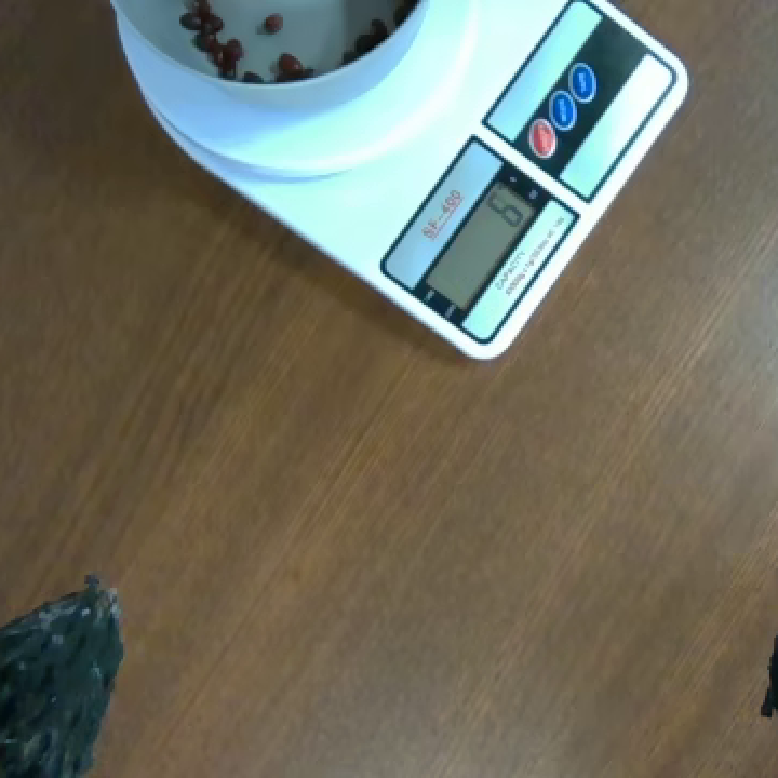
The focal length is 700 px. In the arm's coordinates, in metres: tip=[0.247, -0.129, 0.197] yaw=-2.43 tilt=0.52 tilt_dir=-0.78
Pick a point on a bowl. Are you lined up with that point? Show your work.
Bowl: pixel (314, 94)
Spot straight below the gripper: (476, 497)
Gap right in the image ≈ -0.057 m
Gap up in the image ≈ 0.145 m
Image right, in the arm's axes = (cos(yaw), sin(yaw)) = (cos(-2.43), sin(-2.43)) = (-0.757, -0.653)
Image up, in the arm's axes = (-sin(yaw), cos(yaw)) = (0.653, -0.757)
Move = gap right · image right + gap up · image up = -0.057 · (-0.757, -0.653) + 0.145 · (0.653, -0.757) = (0.138, -0.073) m
Target = tip + move = (0.247, -0.129) + (0.138, -0.073) = (0.385, -0.202) m
Distance to move = √(0.138² + (-0.073)²) = 0.156 m
Lined up (within 0.02 m)? 0.156 ≥ 0.02, so no
